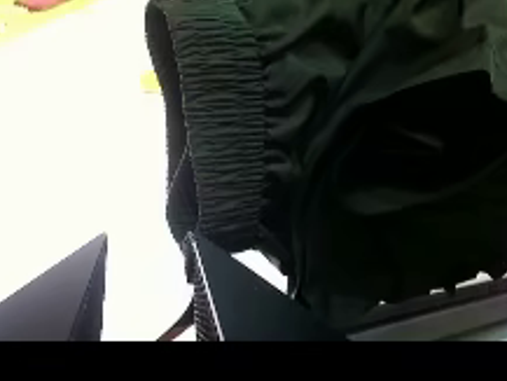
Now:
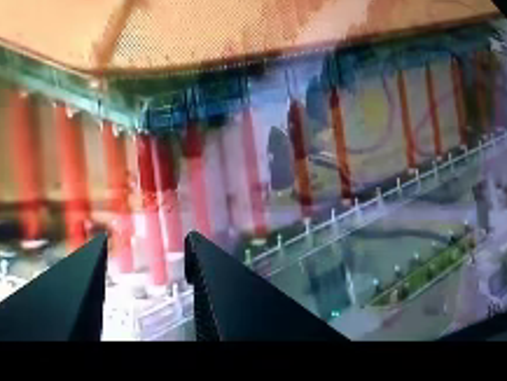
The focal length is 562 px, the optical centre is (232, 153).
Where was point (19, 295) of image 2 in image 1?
on the gripper
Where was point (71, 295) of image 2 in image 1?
on the gripper
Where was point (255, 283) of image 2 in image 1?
on the gripper
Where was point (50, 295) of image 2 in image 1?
on the gripper
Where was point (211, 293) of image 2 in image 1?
on the gripper
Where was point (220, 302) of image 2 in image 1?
on the gripper
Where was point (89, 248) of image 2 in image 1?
on the gripper
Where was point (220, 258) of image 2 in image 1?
on the gripper
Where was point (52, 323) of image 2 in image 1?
on the gripper
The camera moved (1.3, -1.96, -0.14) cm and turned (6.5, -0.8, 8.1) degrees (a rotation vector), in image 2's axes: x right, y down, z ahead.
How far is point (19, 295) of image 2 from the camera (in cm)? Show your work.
In image 1: it moves with the camera, so can't triangulate
Estimated depth ≈ 11.5 cm
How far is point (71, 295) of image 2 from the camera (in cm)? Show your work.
In image 1: it moves with the camera, so can't triangulate
Estimated depth ≈ 11.9 cm
